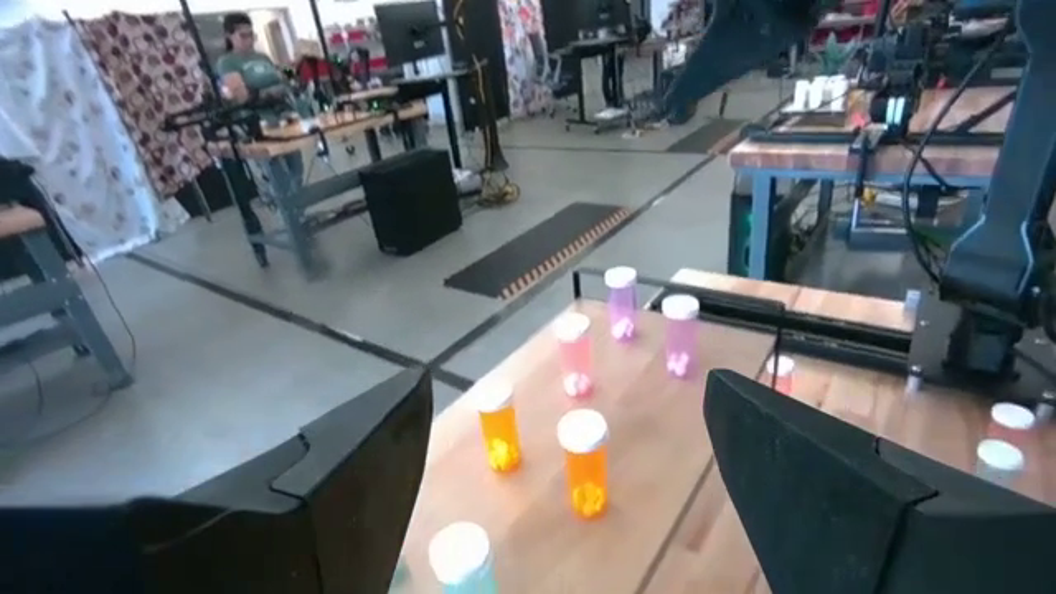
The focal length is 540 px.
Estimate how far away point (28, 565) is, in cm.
3.4
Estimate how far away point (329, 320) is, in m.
2.810
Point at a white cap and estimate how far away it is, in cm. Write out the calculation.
Pixel: (581, 426)
Opposite edges: (558, 431), (608, 431)
Size in pixels = 608 - 558 = 50 px
Physical size ~ 2.7 cm
Distance = focal length * physical size / size in pixels = 540 * 2.7 / 50 = 29.2 cm
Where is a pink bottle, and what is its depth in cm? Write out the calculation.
Pixel: (621, 278)
Opposite edges: (620, 266), (620, 340)
Size in pixels = 340 - 266 = 74 px
Physical size ~ 6.7 cm
Distance = focal length * physical size / size in pixels = 540 * 6.7 / 74 = 48.9 cm
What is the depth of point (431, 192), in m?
3.591
